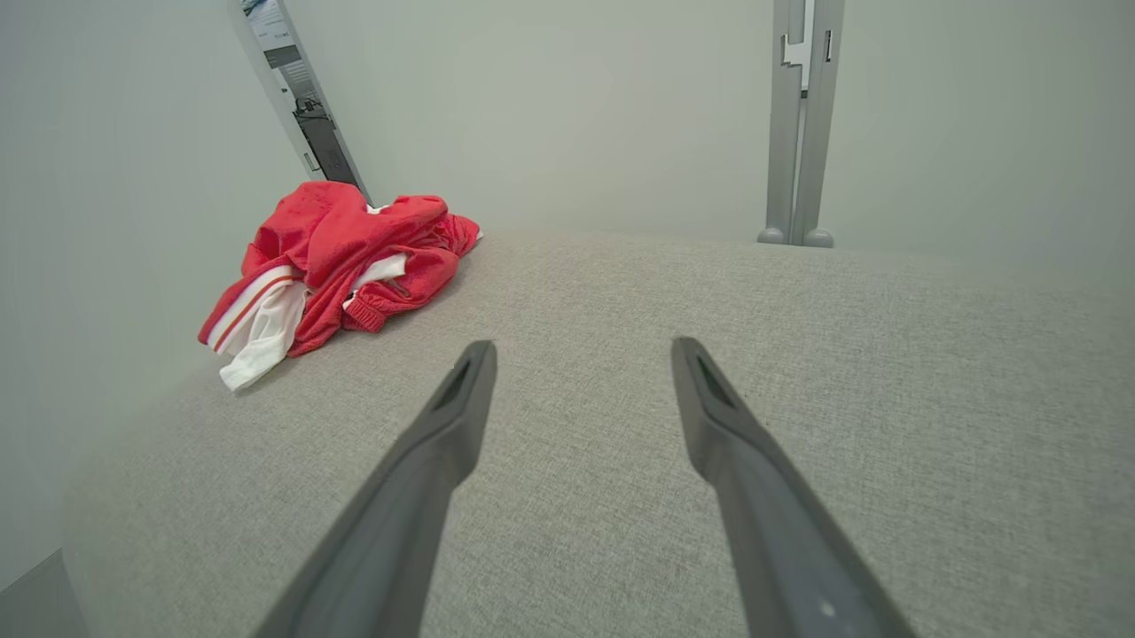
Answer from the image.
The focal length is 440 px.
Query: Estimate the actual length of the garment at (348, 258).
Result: 235 millimetres
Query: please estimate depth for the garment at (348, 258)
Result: 367 millimetres
